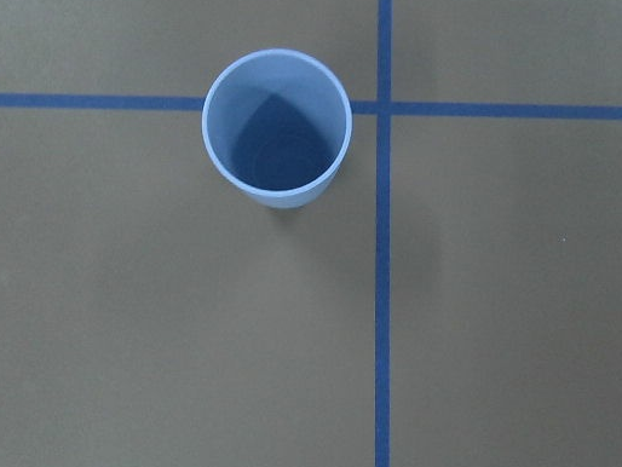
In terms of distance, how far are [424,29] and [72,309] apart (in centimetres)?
32.1

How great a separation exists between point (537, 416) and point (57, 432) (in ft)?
1.087

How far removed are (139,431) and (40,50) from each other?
279 millimetres

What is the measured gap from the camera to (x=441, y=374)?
0.389 m

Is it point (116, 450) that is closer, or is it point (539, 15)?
point (116, 450)

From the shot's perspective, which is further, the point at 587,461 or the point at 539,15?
the point at 539,15

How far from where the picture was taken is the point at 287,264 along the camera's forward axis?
39.8 cm

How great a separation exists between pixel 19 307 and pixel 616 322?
0.419 metres

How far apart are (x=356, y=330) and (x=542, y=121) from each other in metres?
0.204

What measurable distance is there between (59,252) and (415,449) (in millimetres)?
283

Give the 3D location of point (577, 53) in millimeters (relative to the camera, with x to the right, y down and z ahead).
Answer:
(198, -133, 412)

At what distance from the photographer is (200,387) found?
1.278 feet

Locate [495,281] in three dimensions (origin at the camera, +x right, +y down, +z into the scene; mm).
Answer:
(132, 34, 395)

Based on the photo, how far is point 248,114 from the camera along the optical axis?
0.355 m

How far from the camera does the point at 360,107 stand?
0.410 meters

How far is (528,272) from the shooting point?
396 mm

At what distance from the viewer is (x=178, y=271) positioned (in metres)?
0.398

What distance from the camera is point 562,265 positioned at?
0.396m

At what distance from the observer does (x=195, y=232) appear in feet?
1.315

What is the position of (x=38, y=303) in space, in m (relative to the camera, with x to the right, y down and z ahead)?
(-0.188, 0.048, 0.397)
